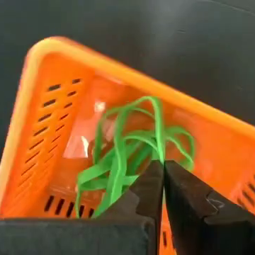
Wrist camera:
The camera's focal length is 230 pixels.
- I'd like the distance from the camera to the orange basket at <49, 106>.
(a) 71 mm
(b) 106 mm
(c) 48 mm
- b
- Could you estimate how far the point at <87, 32> is from the camera?
(a) 271 mm
(b) 131 mm
(c) 561 mm
- b
- Give me the range from the camera to the point at <226, 32>.
(a) 127 mm
(b) 80 mm
(c) 201 mm
- a
- between the point at <20, 73> and the point at <60, 48> which is further from camera
(a) the point at <60, 48>
(b) the point at <20, 73>
- b
- Guess how far the point at <224, 12> is from the lens.
(a) 256 mm
(b) 122 mm
- b
- depth of the point at <142, 80>
(a) 87 mm
(b) 130 mm
(c) 58 mm
- a
- Find the real distance, not the image one, between the orange basket at <49, 106> and the point at <20, 73>.
(a) 52 mm
(b) 86 mm
- a
- Estimate the distance from the camera to the point at <98, 61>.
(a) 9 mm
(b) 86 mm
(c) 41 mm
(d) 19 mm
- b
